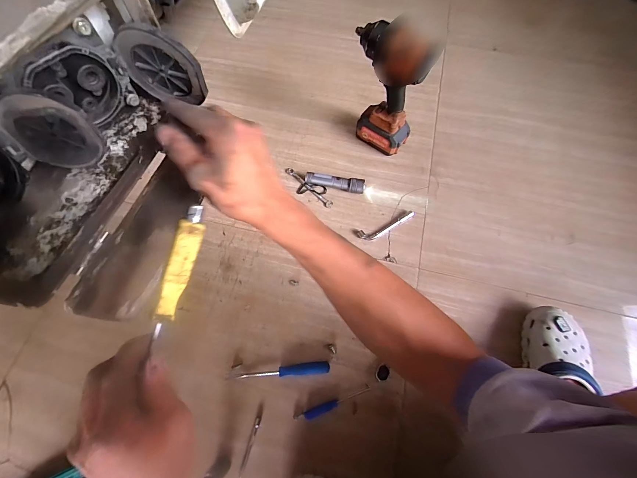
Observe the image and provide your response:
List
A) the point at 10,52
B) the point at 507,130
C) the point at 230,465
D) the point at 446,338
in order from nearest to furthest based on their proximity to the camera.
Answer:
the point at 10,52 → the point at 446,338 → the point at 230,465 → the point at 507,130

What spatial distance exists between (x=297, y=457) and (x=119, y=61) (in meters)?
0.64

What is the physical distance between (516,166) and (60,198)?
84.3 cm

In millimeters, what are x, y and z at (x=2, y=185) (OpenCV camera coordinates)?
(-253, -43, 229)

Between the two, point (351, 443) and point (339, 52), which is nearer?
point (351, 443)

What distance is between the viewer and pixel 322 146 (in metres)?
0.78

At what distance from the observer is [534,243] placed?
0.66 meters

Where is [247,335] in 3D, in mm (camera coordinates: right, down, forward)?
(-152, 206, 609)

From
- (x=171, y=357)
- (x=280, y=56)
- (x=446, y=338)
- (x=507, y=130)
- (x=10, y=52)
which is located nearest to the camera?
(x=10, y=52)

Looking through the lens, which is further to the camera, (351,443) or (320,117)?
(320,117)

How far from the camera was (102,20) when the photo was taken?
25.3 cm

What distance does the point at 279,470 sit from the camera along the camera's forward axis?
1.683 feet

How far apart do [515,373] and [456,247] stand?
0.46 m

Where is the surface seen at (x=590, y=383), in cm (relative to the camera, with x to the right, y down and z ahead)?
(44.9, 23.9, 47.2)

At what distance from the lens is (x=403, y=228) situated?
680mm

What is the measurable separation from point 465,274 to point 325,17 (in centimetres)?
96.6

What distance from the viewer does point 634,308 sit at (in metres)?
0.63

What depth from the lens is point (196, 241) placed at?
240 mm

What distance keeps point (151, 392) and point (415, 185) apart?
671 mm

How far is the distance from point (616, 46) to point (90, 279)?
3.751 feet

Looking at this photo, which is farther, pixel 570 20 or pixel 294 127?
pixel 570 20

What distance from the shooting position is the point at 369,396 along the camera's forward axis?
54.6 cm

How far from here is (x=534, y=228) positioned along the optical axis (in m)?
0.66
